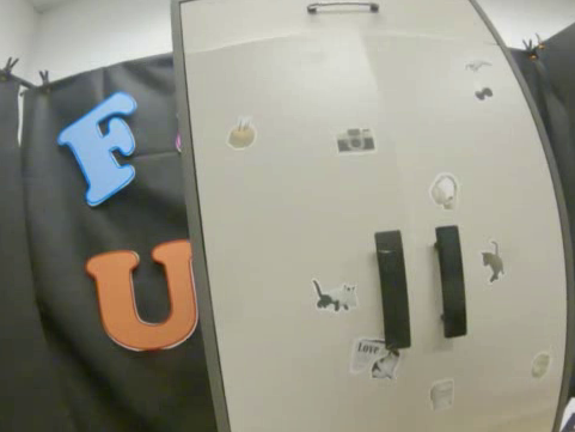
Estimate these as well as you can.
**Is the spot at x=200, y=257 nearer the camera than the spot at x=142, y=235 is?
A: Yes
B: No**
A: Yes

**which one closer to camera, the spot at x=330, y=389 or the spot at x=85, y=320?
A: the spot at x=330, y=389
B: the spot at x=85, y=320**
A: the spot at x=330, y=389

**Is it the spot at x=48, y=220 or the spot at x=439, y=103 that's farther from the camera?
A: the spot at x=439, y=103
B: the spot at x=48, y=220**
B: the spot at x=48, y=220

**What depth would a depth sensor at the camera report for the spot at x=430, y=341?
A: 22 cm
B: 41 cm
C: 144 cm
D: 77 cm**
B: 41 cm

